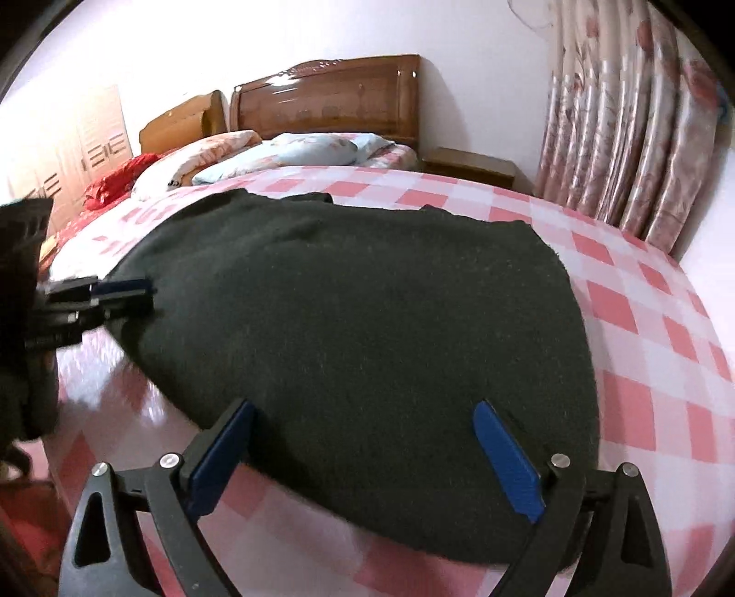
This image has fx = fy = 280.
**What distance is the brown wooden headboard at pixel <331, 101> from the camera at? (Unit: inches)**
53.9 inches

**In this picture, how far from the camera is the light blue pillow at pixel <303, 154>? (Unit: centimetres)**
90.6 centimetres

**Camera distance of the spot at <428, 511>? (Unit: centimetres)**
8.9 centimetres

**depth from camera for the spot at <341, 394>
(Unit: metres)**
0.123 metres

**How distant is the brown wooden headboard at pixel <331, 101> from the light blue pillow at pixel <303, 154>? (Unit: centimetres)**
87.7 centimetres

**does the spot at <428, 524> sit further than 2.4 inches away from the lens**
yes

